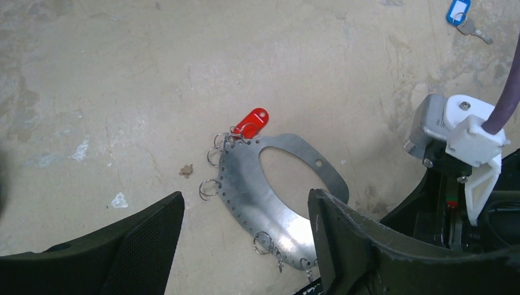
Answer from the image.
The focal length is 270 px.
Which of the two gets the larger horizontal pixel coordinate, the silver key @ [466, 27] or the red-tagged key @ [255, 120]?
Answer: the silver key
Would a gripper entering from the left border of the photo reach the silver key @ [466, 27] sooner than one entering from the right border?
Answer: no
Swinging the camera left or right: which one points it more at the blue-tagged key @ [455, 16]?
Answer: right
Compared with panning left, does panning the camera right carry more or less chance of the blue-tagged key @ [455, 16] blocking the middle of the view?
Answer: more
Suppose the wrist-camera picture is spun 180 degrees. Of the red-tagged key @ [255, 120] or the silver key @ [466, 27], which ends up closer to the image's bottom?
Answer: the silver key
